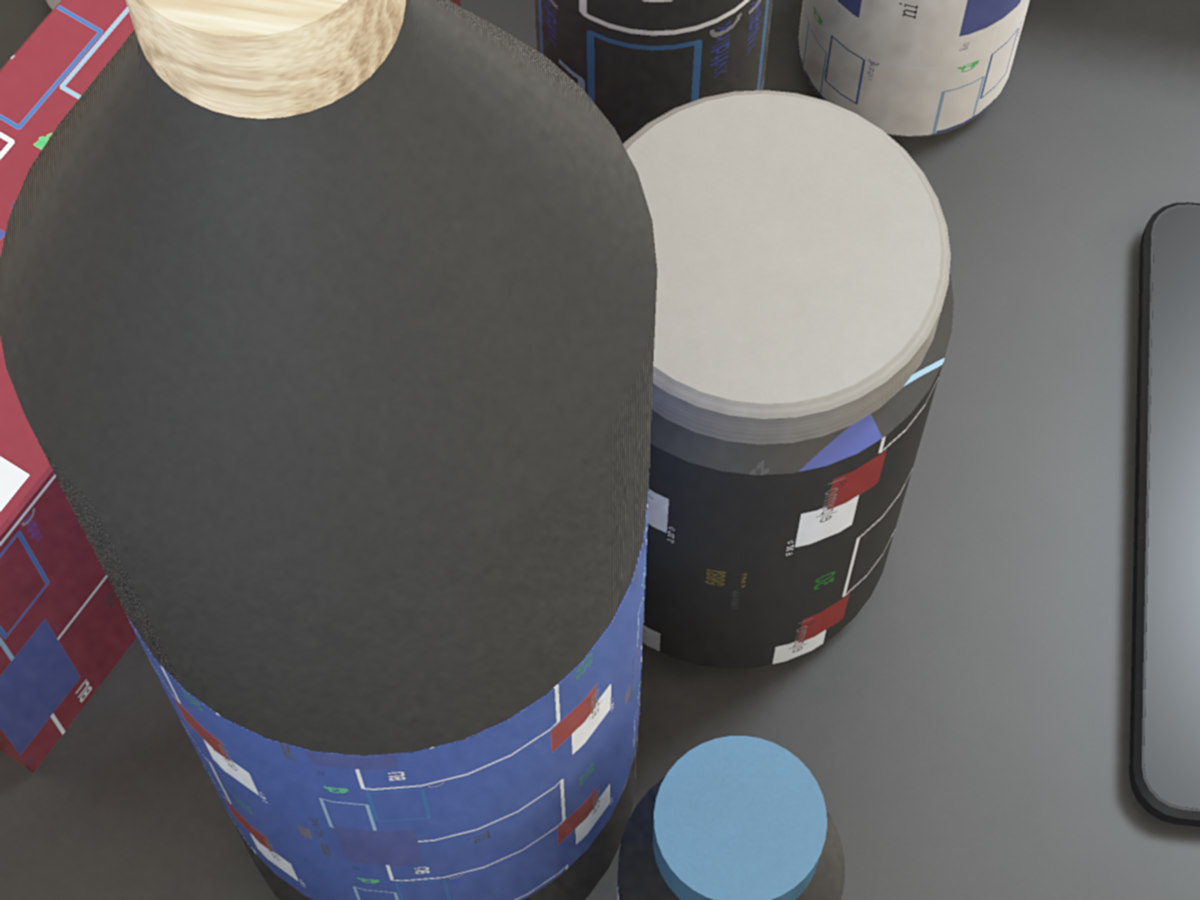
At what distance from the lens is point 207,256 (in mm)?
285

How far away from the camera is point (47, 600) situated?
0.50 m

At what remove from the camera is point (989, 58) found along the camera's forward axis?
0.58 m

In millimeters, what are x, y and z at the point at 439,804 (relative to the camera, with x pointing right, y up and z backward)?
(-27, -59, -413)

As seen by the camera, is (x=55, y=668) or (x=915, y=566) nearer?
(x=55, y=668)

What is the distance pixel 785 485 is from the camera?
1.484 feet

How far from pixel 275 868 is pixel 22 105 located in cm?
16.1

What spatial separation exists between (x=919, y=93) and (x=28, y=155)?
0.21 metres

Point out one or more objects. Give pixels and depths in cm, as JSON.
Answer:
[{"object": "jar", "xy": [782, 368], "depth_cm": 43.4}]

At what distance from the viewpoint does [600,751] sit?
1.466ft

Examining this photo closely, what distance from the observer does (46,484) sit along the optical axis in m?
0.47

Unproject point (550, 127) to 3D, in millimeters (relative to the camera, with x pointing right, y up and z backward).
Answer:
(-6, 40, -311)

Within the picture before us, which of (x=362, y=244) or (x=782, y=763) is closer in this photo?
(x=362, y=244)

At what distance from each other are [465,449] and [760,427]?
5.37 inches

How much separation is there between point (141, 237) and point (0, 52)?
351 millimetres

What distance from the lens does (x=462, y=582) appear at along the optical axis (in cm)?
32.6

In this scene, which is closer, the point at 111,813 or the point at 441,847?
the point at 441,847

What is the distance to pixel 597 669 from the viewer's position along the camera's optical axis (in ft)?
1.32
